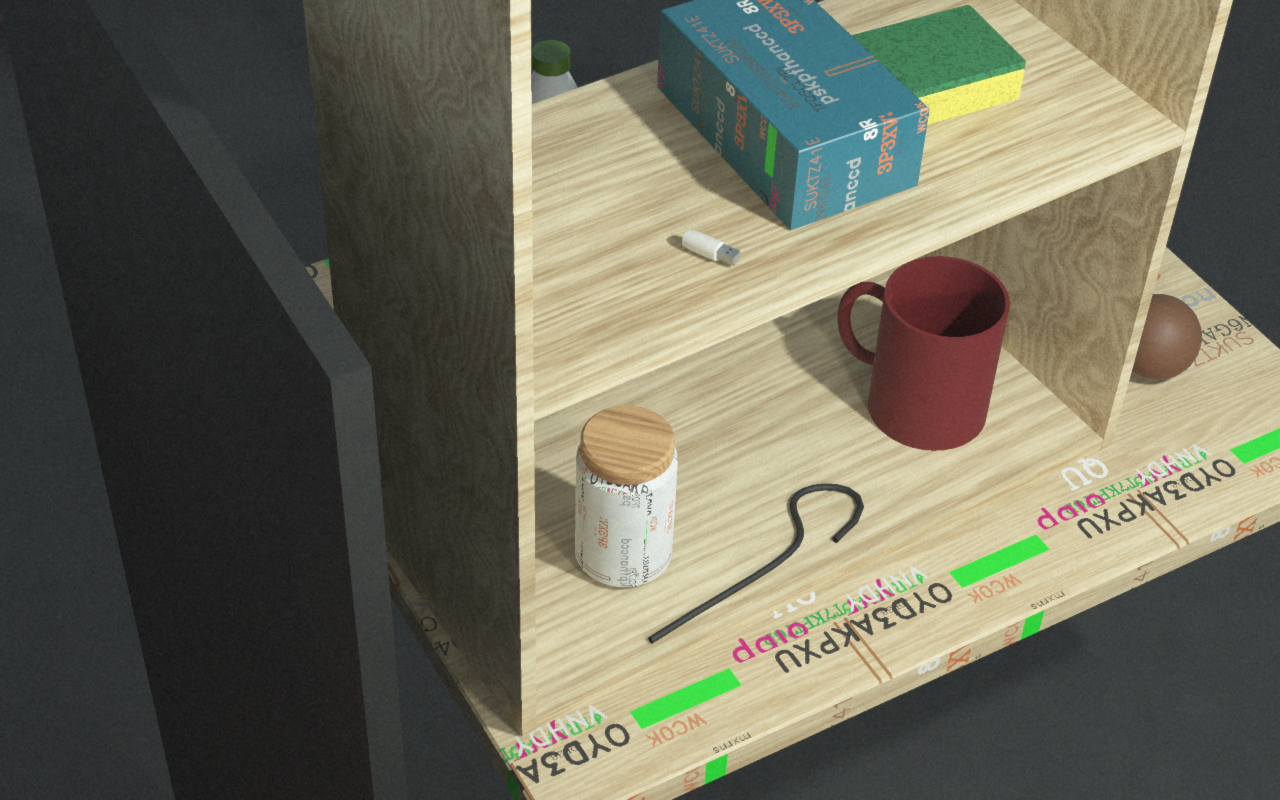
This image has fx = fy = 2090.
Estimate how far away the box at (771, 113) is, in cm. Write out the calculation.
Actual size ≈ 11.1 cm
Endpoints: (723, 158), (853, 38)
Size in the image = √((853 - 723)² + (158 - 38)²) = 177 px
Distance from the camera = focal length · actual size / size in the image = 2090 · 11.1 / 177 = 131.1 cm
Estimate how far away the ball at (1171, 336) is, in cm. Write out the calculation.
Actual size ≈ 6.2 cm
Endpoints: (1160, 379), (1181, 301)
Size in the image = √((1181 - 1160)² + (379 - 301)²) = 81 px
Distance from the camera = focal length · actual size / size in the image = 2090 · 6.2 / 81 = 160.0 cm
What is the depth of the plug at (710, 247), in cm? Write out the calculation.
Actual size ≈ 3.7 cm
Endpoints: (683, 236), (738, 259)
Size in the image = √((738 - 683)² + (259 - 236)²) = 60 px
Distance from the camera = focal length · actual size / size in the image = 2090 · 3.7 / 60 = 128.9 cm
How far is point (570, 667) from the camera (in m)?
1.397
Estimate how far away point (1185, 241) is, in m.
2.845
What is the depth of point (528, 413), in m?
1.163
